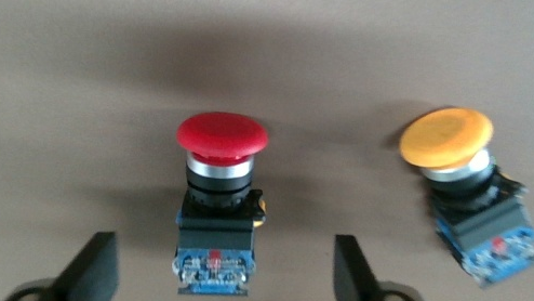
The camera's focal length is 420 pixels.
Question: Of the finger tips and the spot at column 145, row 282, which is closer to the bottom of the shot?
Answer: the spot at column 145, row 282

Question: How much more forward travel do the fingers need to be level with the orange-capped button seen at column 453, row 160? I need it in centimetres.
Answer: 1.6 centimetres

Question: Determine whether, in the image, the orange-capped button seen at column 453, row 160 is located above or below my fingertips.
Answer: above

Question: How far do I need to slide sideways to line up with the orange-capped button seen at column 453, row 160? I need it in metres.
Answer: right 0.095 metres

